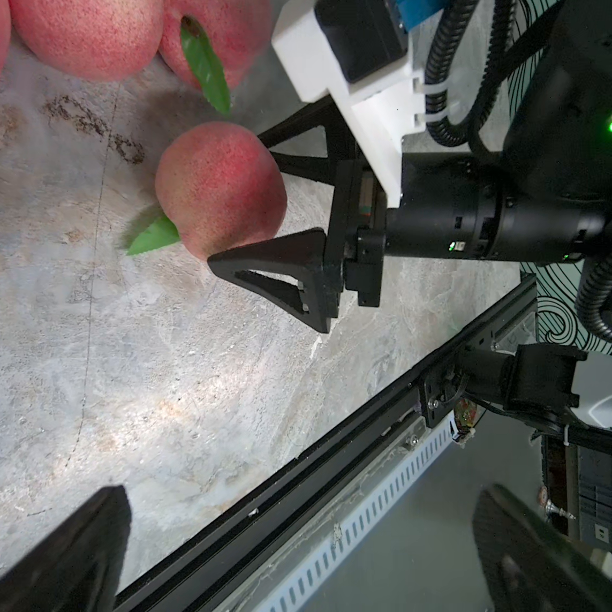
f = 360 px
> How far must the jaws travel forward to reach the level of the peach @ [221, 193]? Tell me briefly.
Estimated 14.9 cm.
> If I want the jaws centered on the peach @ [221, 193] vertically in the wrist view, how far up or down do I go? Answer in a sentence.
Offset is 4.4 cm up.
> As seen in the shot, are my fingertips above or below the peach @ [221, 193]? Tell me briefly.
The fingertips appear below the peach @ [221, 193] in the shot.
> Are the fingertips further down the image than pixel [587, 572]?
No.
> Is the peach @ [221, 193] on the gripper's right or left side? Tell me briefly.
Looks like left.
